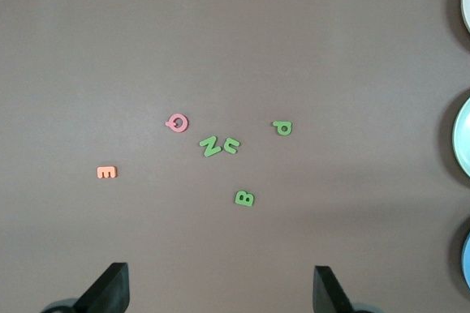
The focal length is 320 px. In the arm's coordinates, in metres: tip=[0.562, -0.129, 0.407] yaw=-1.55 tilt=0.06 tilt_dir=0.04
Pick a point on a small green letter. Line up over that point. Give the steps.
Small green letter: pixel (244, 199)
Where the gripper would land: (236, 190)
Offset right in the picture ≈ 0.014 m
Offset up in the picture ≈ -0.015 m
Picture right, in the arm's axes = (cos(yaw), sin(yaw)) = (cos(-1.55), sin(-1.55)) = (0.021, -1.000)
Picture up, in the arm's axes = (-sin(yaw), cos(yaw)) = (1.000, 0.021)
Move = offset right × picture right + offset up × picture up = 0.014 × (0.021, -1.000) + (-0.015) × (1.000, 0.021) = (-0.015, -0.014) m
Goal = tip + move = (0.562, -0.129) + (-0.015, -0.014) = (0.547, -0.143) m
Length of the move = √((-0.015)² + (-0.014)²) = 0.021 m
Lined up before the move (within 0.02 m)? 0.021 ≥ 0.02, so no
